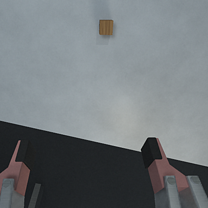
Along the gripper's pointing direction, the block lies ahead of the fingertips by 10.0 inches.
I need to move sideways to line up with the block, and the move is 1.5 inches right.
